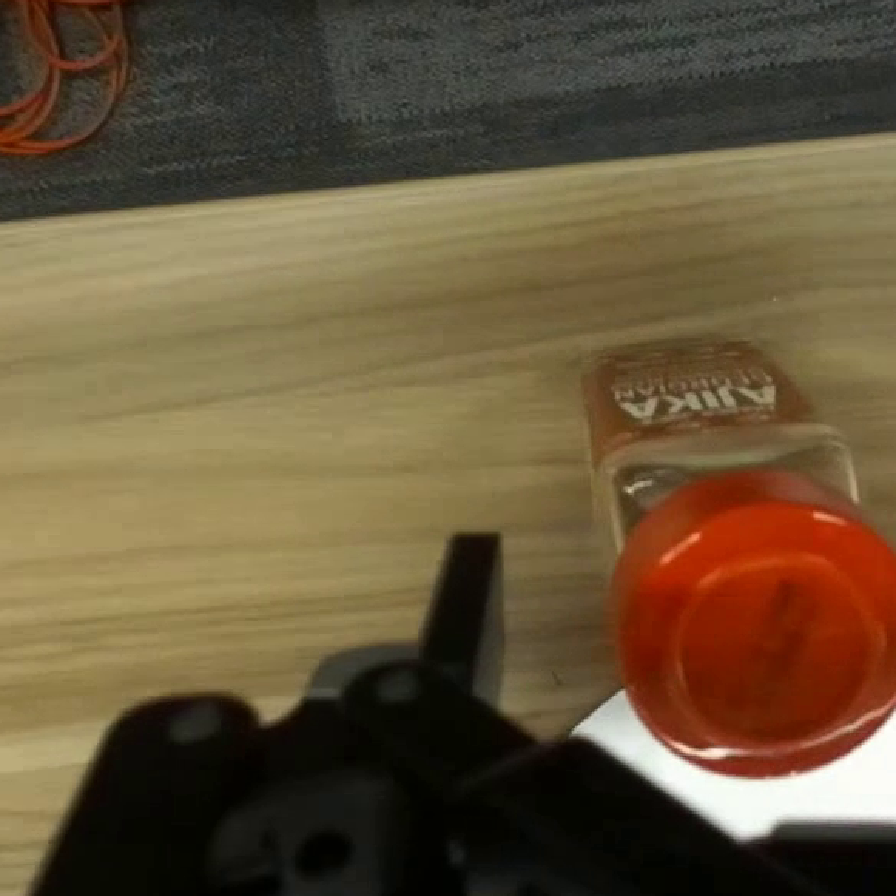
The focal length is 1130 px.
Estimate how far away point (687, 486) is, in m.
0.167
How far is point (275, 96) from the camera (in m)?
1.270
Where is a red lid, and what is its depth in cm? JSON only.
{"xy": [765, 609], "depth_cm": 15.6}
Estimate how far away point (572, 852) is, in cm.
8.5
